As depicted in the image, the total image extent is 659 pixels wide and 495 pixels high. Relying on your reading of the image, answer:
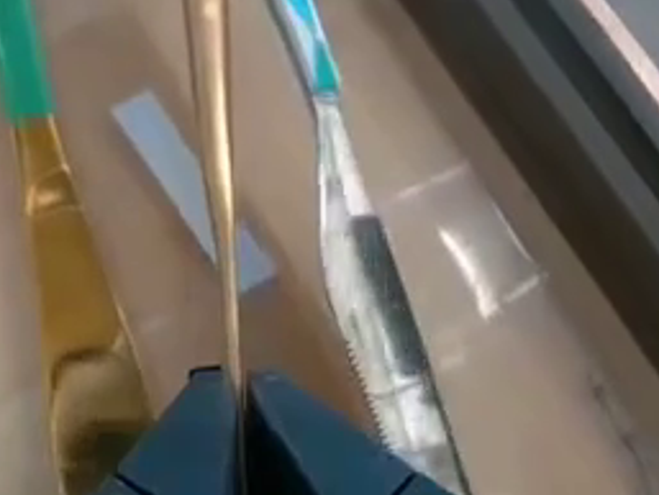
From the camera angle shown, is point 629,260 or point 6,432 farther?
point 629,260

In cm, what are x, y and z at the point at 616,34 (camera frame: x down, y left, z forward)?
(-4.1, -5.4, 17.4)

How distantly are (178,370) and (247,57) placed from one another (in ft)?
0.216

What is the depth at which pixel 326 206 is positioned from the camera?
0.166 m

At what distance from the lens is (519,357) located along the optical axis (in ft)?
0.553

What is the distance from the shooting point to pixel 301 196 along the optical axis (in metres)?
0.165

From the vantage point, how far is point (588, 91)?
0.561 ft

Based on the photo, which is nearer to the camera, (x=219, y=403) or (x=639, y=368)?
(x=219, y=403)

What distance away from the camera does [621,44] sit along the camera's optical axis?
17.3cm

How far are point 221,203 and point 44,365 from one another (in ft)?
0.147

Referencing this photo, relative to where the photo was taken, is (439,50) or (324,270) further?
(439,50)

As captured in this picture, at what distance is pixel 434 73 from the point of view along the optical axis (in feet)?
0.596

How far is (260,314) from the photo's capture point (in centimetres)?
15.6

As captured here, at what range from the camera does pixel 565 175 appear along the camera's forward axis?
173mm

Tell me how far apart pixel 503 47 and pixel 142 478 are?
12.7 centimetres

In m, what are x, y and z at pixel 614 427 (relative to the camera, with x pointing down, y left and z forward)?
(0.034, -0.053, 0.169)

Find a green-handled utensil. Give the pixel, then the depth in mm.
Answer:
(11, 47), 157 mm

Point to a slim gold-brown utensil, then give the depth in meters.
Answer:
[214, 121], 0.163 meters

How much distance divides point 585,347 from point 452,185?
4.0 centimetres
